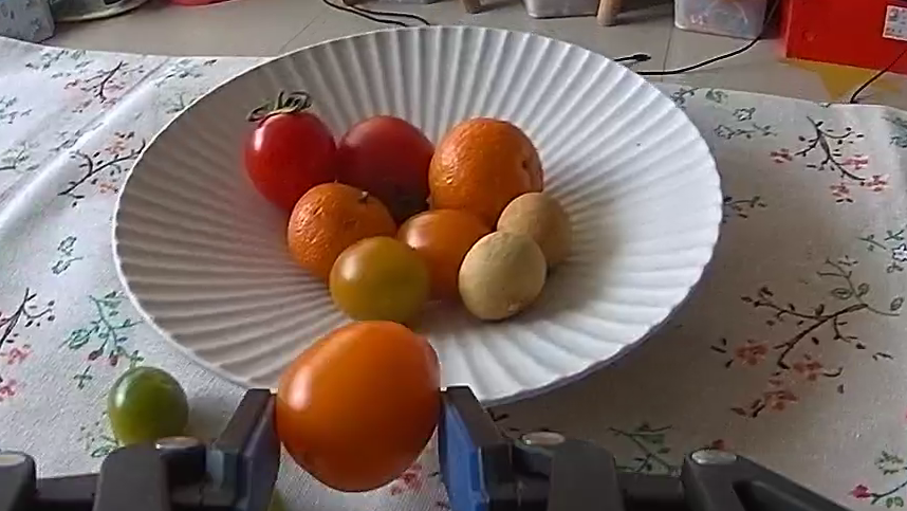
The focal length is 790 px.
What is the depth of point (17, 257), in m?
0.330
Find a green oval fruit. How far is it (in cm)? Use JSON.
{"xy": [148, 402], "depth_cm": 23.1}
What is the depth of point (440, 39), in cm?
34.3
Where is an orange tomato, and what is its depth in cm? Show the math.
Position in the image: (359, 397)
Edge pixels: (299, 465), (424, 340)
Size in the image = √((424 - 299)² + (465 - 340)²) = 177 px
Real size ≈ 3.3 cm
Distance from the camera = focal length · real size / size in the image = 790 · 3.3 / 177 = 14.7 cm
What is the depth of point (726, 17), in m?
1.042
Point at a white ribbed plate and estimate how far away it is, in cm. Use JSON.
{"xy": [206, 268], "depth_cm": 26.3}
